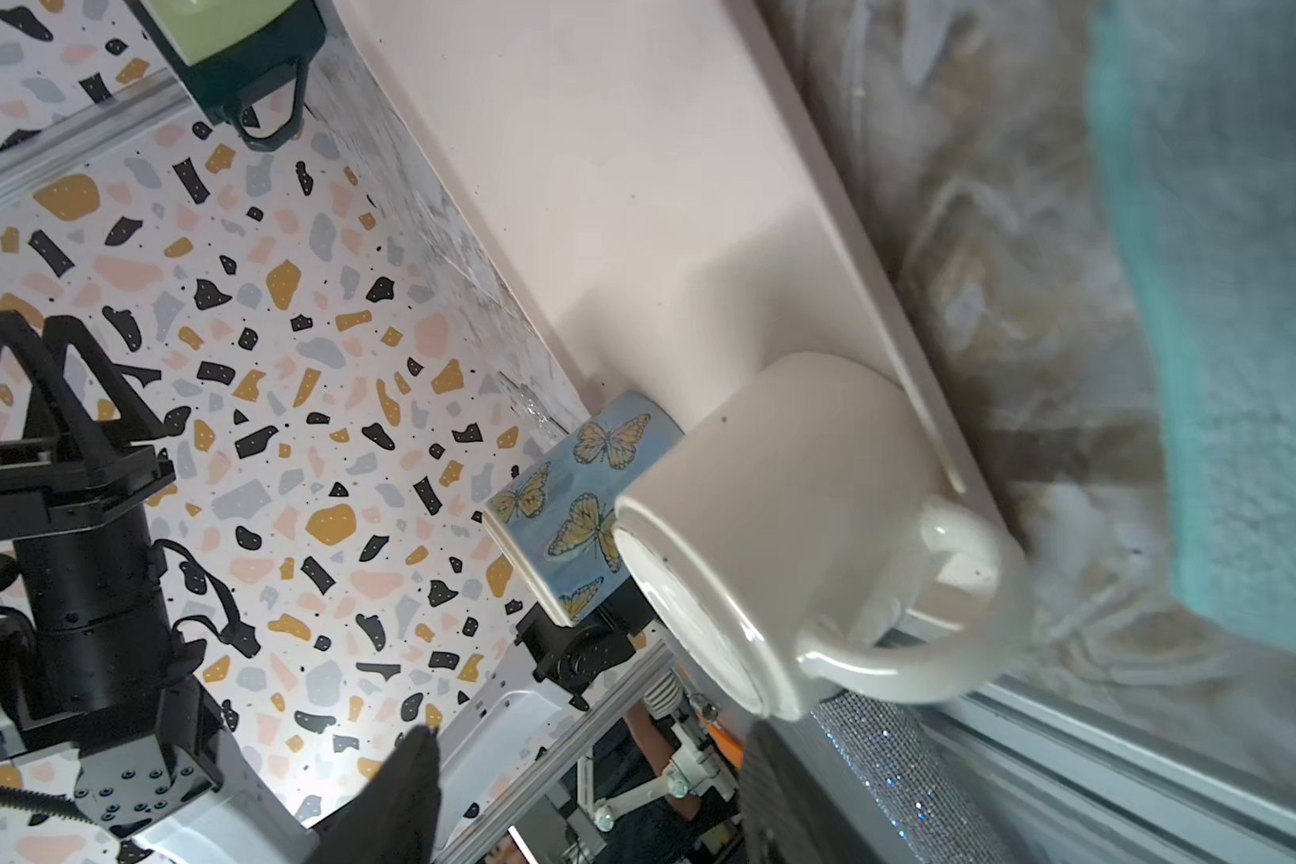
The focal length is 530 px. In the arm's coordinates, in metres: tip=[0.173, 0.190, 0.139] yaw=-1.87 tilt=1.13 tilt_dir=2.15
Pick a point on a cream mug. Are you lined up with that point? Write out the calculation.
Cream mug: at (793, 526)
Going straight down, the gripper lands at: (1025, 359)
Gap right in the picture ≈ -0.003 m
Gap up in the picture ≈ -0.031 m
Picture right, in the arm's axes = (cos(yaw), sin(yaw)) = (cos(-1.87), sin(-1.87)) = (-0.295, -0.956)
Picture up, in the arm's axes = (-sin(yaw), cos(yaw)) = (0.956, -0.295)
Move = gap right * picture right + gap up * picture up = -0.003 * (-0.295, -0.956) + (-0.031) * (0.956, -0.295) = (-0.029, 0.012) m
New position = tip + move = (0.173, 0.190) + (-0.029, 0.012) = (0.144, 0.202) m
Length of the move = sqrt((-0.029)^2 + 0.012^2) = 0.031 m
Lined up (within 0.02 m)? 0.031 >= 0.02, so no
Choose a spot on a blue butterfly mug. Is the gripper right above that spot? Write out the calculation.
Blue butterfly mug: at (550, 520)
Going straight down, the gripper lands at: (1025, 359)
Gap right in the picture ≈ -0.071 m
Gap up in the picture ≈ -0.173 m
Picture right, in the arm's axes = (cos(yaw), sin(yaw)) = (cos(-1.87), sin(-1.87)) = (-0.295, -0.956)
Picture up, in the arm's axes = (-sin(yaw), cos(yaw)) = (0.956, -0.295)
Move = gap right * picture right + gap up * picture up = -0.071 * (-0.295, -0.956) + (-0.173) * (0.956, -0.295) = (-0.144, 0.119) m
New position = tip + move = (0.173, 0.190) + (-0.144, 0.119) = (0.029, 0.309) m
Length of the move = sqrt((-0.144)^2 + 0.119^2) = 0.187 m
Lined up (within 0.02 m)? 0.187 >= 0.02, so no
